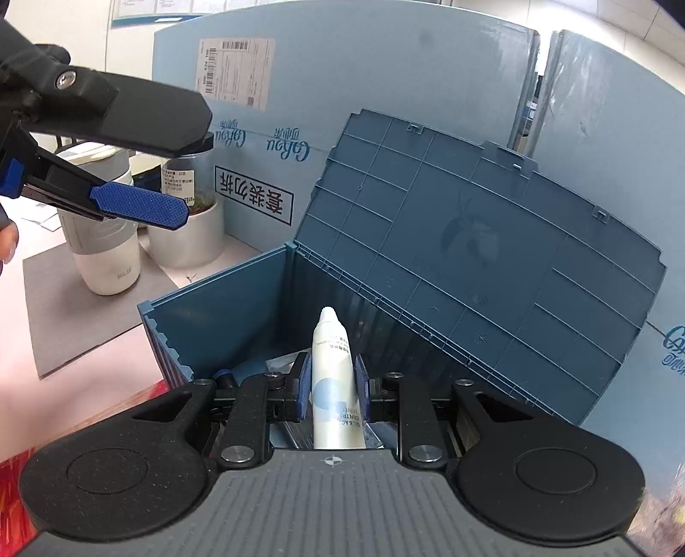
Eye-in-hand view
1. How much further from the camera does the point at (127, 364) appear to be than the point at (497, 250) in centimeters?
7.4 cm behind.
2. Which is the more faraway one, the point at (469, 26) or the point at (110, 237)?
The farther one is the point at (110, 237).
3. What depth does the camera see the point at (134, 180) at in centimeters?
Somewhere near 29.1 cm.
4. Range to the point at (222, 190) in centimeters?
Its depth is about 35.6 cm.
